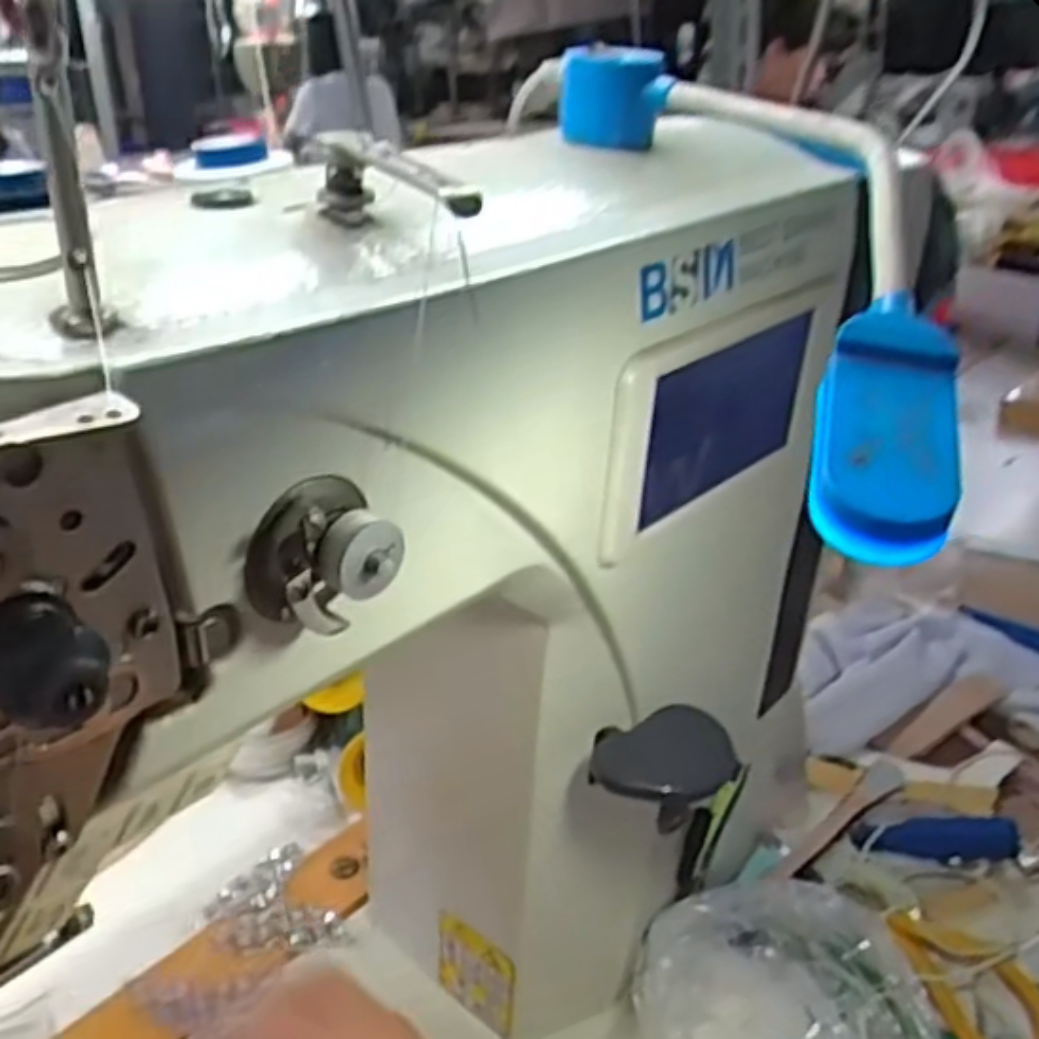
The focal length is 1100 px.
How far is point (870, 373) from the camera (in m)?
0.28
